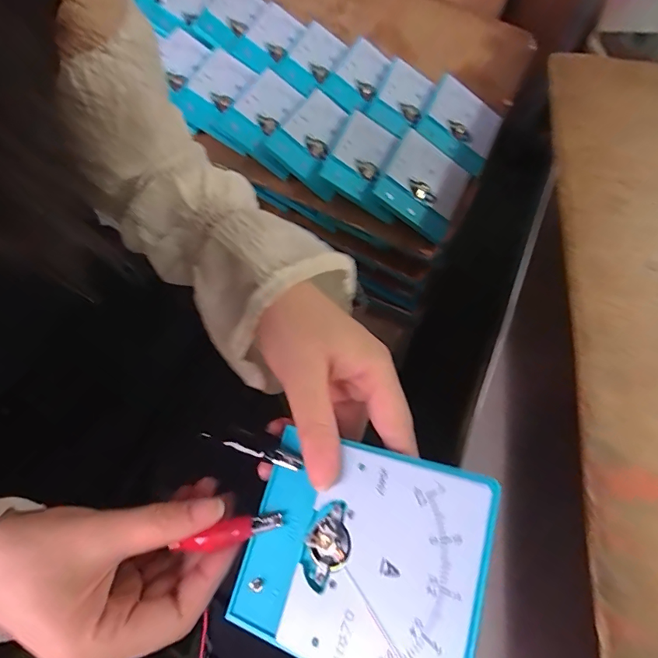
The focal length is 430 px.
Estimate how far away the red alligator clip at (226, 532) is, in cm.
22.5
